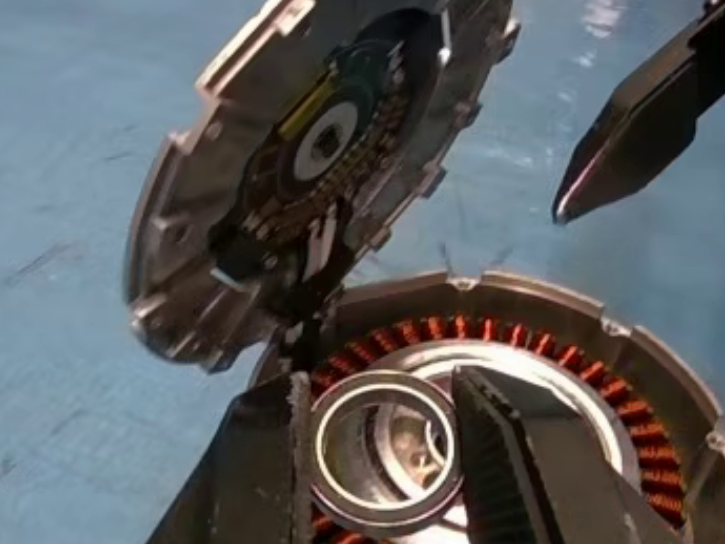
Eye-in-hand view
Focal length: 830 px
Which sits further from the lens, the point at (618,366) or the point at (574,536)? The point at (618,366)
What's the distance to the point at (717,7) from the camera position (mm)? 214 millimeters
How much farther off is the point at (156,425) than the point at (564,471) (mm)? 118 millimeters
